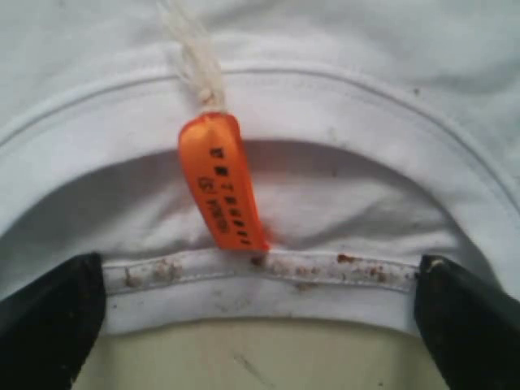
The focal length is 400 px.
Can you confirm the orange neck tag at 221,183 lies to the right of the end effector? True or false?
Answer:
false
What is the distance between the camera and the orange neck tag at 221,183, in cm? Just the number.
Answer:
10
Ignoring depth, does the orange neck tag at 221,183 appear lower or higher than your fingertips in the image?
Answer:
higher
